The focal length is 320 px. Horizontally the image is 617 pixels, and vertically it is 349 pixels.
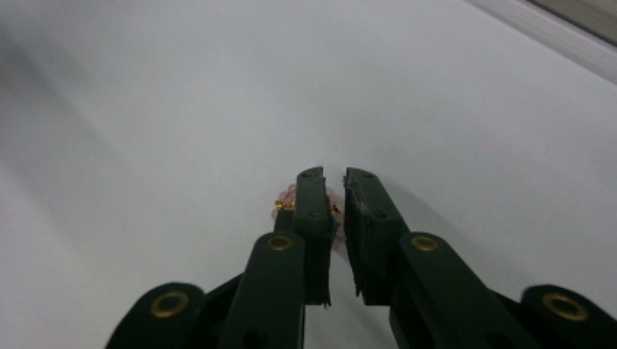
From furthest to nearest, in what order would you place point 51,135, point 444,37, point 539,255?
point 51,135 → point 444,37 → point 539,255

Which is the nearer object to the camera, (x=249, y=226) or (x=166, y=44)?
(x=249, y=226)

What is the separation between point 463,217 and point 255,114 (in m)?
0.09

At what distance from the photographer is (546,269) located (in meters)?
0.11

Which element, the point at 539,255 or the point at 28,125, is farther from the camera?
the point at 28,125

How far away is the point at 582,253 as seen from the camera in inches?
4.15

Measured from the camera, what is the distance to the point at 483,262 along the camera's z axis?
0.11 metres

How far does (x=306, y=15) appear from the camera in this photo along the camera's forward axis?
0.470 feet

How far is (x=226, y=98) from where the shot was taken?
140mm

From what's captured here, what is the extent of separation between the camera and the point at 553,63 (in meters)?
0.12

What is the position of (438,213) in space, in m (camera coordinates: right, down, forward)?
(0.048, 0.014, 0.116)

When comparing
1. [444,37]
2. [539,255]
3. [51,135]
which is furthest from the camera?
[51,135]

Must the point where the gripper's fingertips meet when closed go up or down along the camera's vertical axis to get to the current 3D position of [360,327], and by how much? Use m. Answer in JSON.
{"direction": "down", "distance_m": 0.048}

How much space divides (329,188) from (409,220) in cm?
3.3

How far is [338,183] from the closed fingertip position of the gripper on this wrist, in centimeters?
0.5

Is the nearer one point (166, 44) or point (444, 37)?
point (444, 37)

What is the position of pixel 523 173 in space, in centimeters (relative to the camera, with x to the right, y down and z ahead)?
(7.8, 0.0, 11.4)

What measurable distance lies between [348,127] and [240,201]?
5.3cm

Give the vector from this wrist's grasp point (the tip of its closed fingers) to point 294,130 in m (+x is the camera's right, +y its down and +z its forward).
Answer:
(-0.014, -0.025, 0.019)

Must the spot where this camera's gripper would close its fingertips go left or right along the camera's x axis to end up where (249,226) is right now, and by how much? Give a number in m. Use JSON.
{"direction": "left", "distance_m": 0.032}

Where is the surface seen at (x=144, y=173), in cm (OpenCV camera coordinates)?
(-7.2, 0.0, 13.9)

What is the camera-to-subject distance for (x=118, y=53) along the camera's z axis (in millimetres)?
156

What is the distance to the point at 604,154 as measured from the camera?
0.364 ft

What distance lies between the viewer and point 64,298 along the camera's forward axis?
13.2 centimetres

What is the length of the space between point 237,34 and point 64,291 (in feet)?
0.44

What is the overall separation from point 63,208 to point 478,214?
17.4 cm
